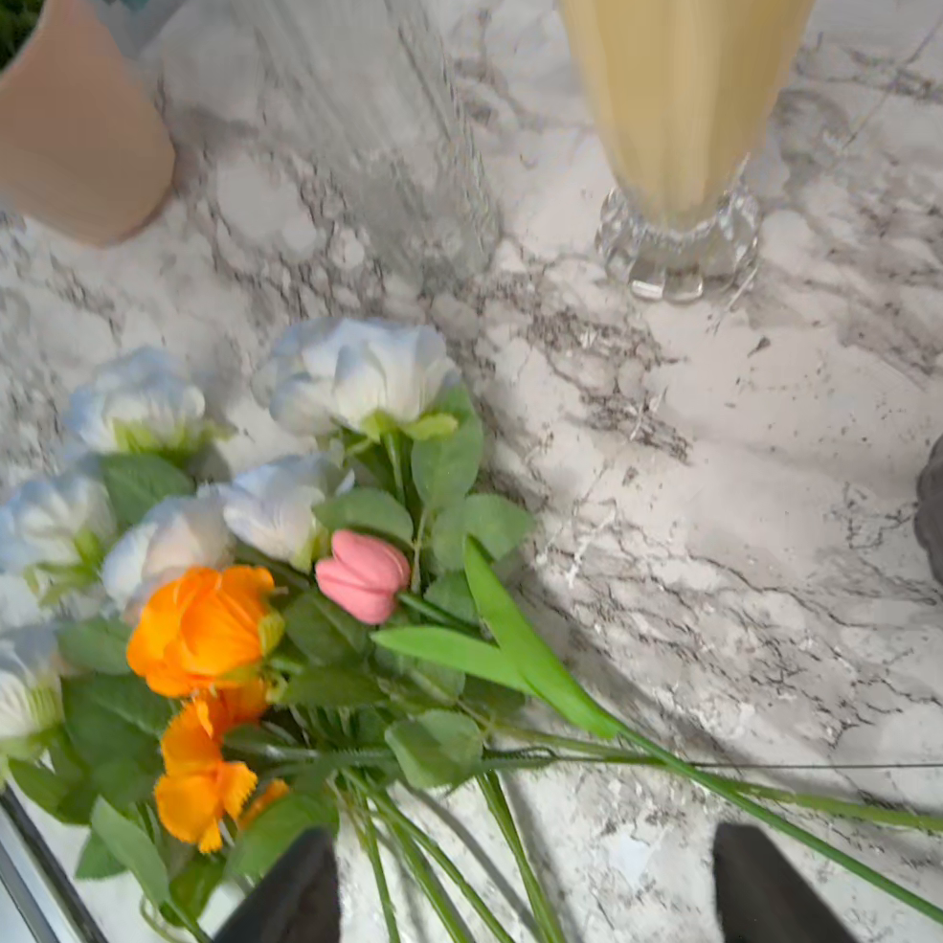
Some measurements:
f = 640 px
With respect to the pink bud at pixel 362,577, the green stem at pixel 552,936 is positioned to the right in the frame.
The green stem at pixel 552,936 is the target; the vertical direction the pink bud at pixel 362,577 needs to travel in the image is down.
